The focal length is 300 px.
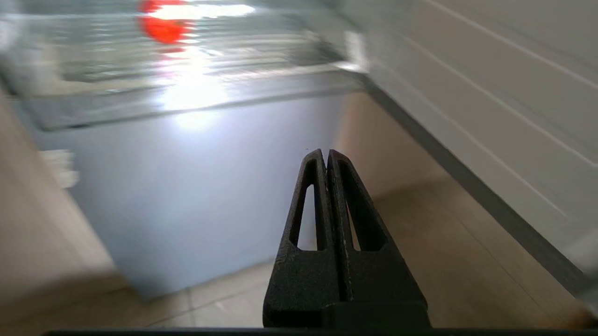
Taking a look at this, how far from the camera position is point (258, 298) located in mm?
999
